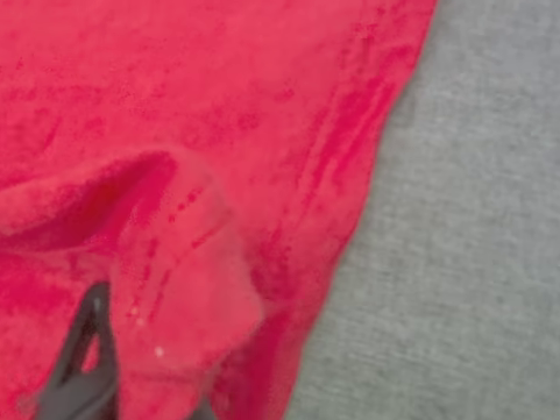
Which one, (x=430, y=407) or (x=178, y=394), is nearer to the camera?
(x=178, y=394)

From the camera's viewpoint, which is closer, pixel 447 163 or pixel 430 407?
pixel 430 407

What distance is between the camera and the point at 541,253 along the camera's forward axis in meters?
0.155

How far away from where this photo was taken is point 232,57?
171mm

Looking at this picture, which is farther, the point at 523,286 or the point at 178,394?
the point at 523,286

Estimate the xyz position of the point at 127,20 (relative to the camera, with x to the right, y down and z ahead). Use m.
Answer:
(-0.047, -0.060, 0.177)

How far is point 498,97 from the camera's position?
0.175 metres

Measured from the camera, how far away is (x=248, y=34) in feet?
0.578

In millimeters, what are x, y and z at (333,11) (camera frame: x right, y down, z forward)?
(14, -58, 181)

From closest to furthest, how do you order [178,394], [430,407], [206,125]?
[178,394] < [430,407] < [206,125]

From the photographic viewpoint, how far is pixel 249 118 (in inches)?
6.36

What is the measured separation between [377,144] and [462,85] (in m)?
0.032

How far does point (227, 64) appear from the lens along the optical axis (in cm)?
17.0

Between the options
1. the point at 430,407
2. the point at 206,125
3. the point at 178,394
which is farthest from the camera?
the point at 206,125

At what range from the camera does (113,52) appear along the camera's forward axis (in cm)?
17.0

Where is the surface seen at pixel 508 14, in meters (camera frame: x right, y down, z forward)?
(0.062, -0.055, 0.189)

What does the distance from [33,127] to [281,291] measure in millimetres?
85

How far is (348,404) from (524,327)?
0.044 metres

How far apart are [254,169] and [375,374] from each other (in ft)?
0.191

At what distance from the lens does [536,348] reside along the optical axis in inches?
5.69

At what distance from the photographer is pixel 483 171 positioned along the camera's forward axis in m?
0.163
